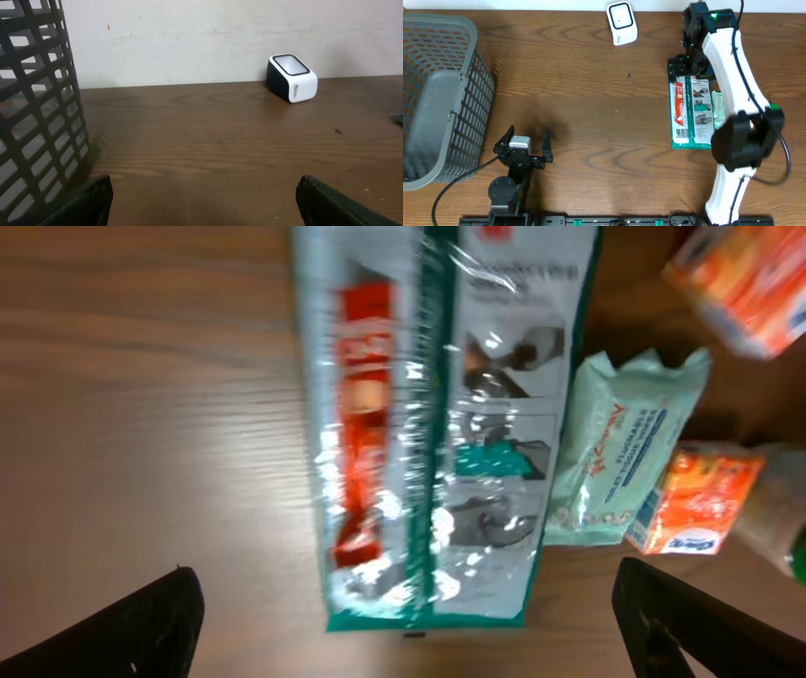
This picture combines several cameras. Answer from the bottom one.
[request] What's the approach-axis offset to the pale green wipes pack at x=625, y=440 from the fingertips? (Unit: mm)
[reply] 127 millimetres
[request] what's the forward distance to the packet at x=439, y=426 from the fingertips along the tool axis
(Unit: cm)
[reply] 12.9 centimetres
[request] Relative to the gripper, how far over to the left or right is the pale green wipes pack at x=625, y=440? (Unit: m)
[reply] 0.119 metres to the right
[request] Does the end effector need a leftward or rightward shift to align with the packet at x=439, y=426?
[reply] right
